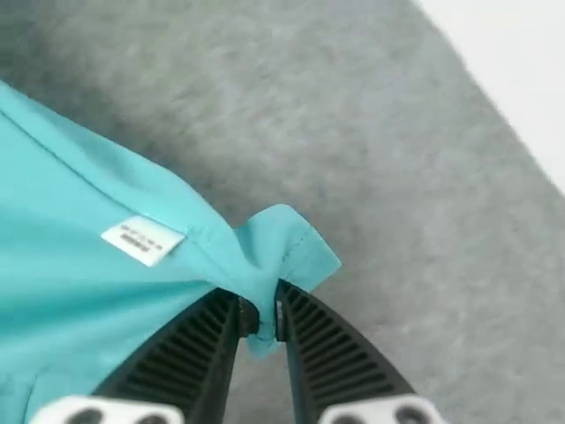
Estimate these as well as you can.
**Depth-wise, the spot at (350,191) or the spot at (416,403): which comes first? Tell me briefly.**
That would be the spot at (416,403).

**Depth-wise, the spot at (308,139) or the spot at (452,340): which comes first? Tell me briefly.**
That would be the spot at (308,139).

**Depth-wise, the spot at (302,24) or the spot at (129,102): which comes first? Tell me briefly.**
That would be the spot at (129,102).

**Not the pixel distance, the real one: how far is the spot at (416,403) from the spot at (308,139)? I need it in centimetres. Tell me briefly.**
It comes to 20.6 cm.

